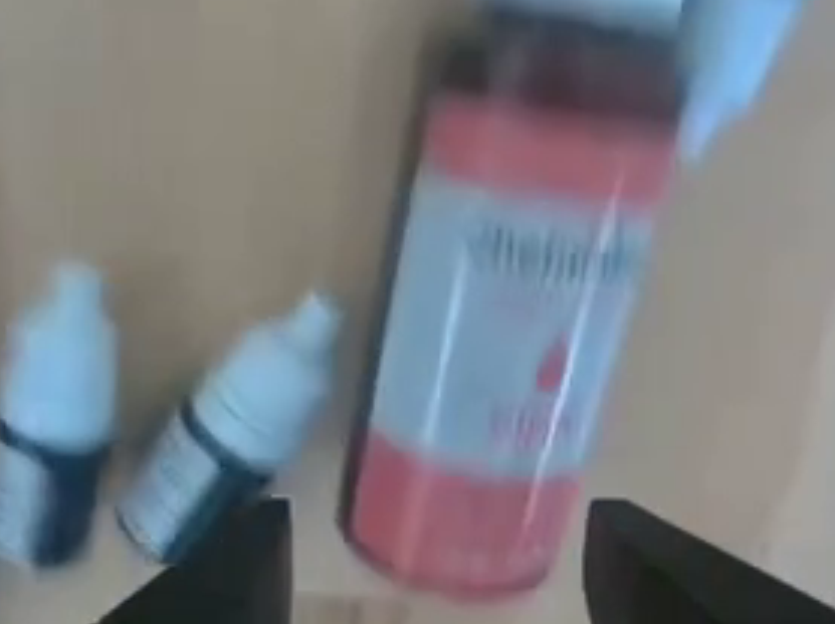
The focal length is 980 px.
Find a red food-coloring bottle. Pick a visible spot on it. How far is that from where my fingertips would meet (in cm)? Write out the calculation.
Where the fingertips would meet: at (441, 534), depth ≈ 10.9 cm
Red food-coloring bottle: at (547, 125), depth ≈ 11.9 cm
Ahead = object depth - fingertip depth = 11.9 - 10.9 = 1.0 cm
Right of the fingertips ≈ 1.4 cm
Down from the fingertips ≈ -4.8 cm
Distance = √(ahead² + right² + down²) = √(1.0² + 1.4² + (-4.8)²) = 5.1 cm
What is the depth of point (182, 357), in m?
0.160
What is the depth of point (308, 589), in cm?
17.9
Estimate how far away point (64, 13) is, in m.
0.139
